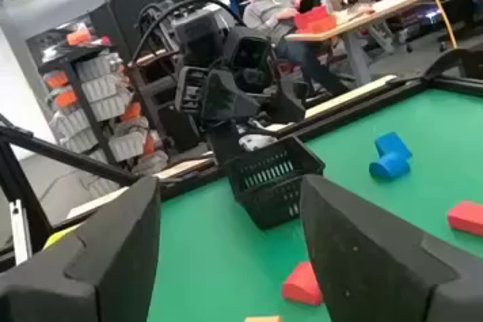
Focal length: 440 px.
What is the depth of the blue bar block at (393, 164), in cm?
48.8
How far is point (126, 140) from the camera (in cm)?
293.4
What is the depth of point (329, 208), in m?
0.09
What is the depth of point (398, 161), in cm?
50.8
